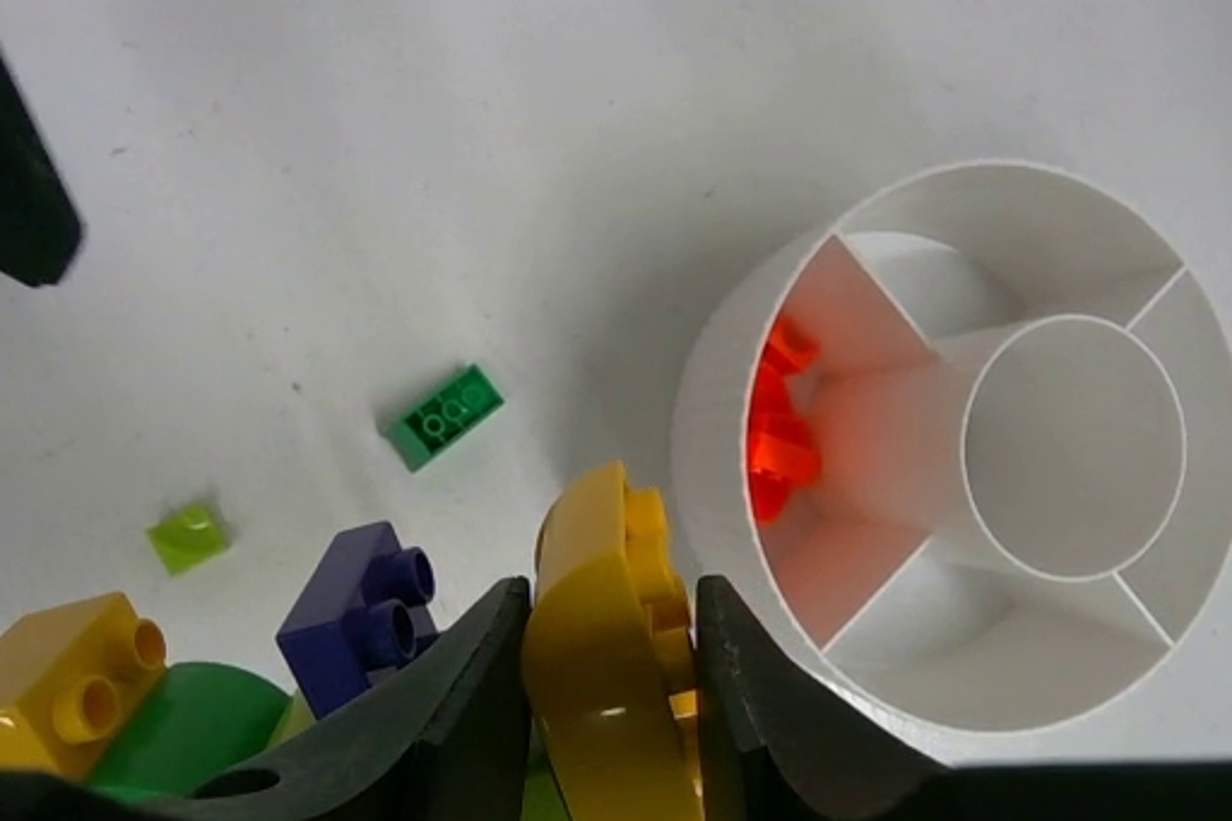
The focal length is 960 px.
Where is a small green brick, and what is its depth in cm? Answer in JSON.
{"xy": [465, 400], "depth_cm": 29.2}
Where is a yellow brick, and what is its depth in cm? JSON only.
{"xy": [44, 701], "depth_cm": 13.5}
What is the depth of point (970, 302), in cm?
32.7
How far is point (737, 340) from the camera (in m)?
0.243
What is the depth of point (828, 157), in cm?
32.9
